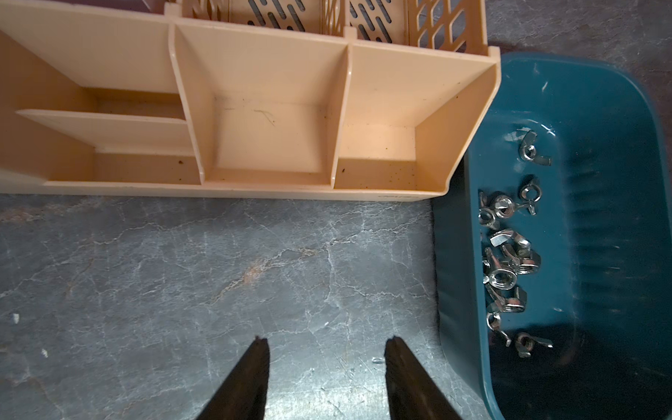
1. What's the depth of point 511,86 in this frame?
Around 20.8 centimeters
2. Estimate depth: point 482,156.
Around 24.4 centimeters
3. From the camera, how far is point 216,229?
Around 19.3 centimeters
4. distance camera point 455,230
Around 18.4 centimeters
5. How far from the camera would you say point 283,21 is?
Around 21.8 centimeters
